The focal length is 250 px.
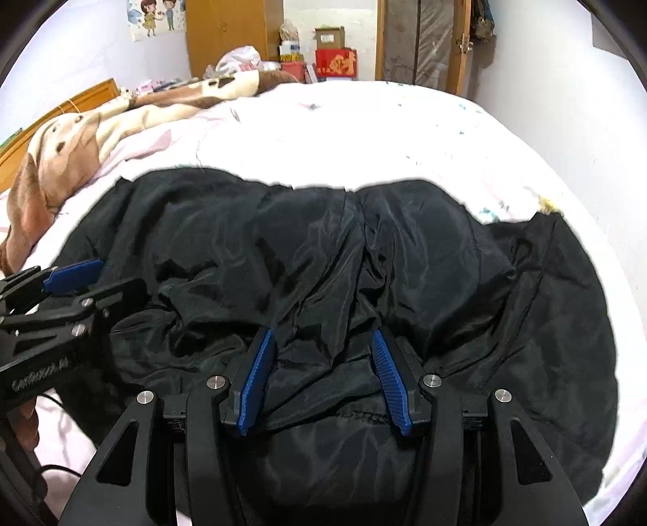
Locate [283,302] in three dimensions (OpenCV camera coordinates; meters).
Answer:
(-0.021, 0.017, 0.133)

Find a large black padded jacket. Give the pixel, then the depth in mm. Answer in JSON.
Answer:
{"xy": [425, 243], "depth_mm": 137}

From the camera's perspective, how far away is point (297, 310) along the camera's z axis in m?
0.129

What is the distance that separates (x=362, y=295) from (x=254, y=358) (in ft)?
0.219

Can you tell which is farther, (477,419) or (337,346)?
(337,346)

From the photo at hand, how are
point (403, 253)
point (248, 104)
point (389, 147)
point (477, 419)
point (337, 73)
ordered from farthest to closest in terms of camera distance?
point (337, 73) → point (248, 104) → point (389, 147) → point (403, 253) → point (477, 419)

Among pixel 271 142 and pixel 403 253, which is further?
pixel 271 142

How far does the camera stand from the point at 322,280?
134mm

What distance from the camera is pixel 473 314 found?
0.380ft

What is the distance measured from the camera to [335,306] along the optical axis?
12.3cm

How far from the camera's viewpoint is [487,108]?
4.874 ft

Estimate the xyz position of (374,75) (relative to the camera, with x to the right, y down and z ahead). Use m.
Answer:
(0.540, -2.032, 1.948)

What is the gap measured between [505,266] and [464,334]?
4.6 centimetres

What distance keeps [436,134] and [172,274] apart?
1.785ft

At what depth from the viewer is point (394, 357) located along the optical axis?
8.8 centimetres

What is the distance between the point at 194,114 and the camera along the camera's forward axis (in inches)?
25.76

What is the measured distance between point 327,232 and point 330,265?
0.022 m

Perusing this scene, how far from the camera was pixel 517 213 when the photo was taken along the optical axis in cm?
25.6

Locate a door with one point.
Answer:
(421,41)
